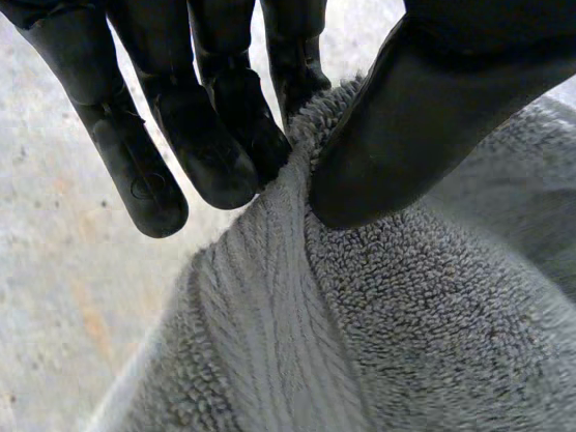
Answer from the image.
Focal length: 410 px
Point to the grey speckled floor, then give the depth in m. [20, 289], 0.52 m
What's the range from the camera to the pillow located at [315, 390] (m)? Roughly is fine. I can't find the pillow in this picture.
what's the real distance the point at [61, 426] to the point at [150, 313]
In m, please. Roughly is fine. 0.16 m.
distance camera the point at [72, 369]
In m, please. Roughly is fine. 0.49 m.
